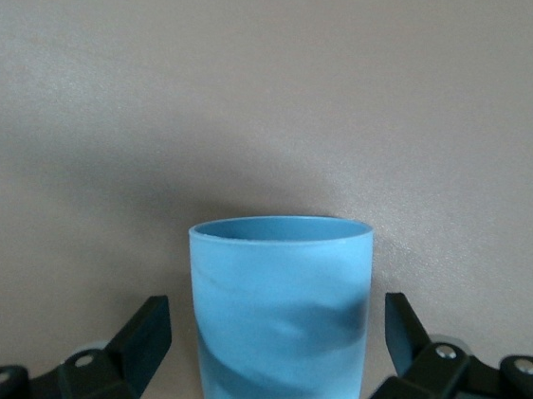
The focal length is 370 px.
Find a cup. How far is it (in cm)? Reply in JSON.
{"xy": [280, 282], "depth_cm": 12.8}
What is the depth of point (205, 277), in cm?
13.8
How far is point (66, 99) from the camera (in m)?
0.20
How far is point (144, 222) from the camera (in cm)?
19.4
